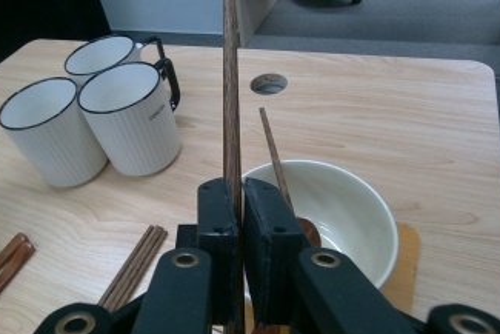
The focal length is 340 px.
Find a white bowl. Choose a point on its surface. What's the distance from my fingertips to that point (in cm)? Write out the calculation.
Where the fingertips would meet: pixel (231, 204), depth ≈ 11.2 cm
White bowl: pixel (336, 200), depth ≈ 26.1 cm
Forward = object depth - fingertip depth = 26.1 - 11.2 = 14.9 cm
Right of the fingertips ≈ 9.4 cm
Down from the fingertips ≈ 0.6 cm
Distance = sqrt(forward^2 + right^2 + down^2) = sqrt(14.9^2 + 9.4^2 + 0.6^2) = 17.6 cm
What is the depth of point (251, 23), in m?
1.694
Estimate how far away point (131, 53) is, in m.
0.377
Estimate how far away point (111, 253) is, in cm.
32.1
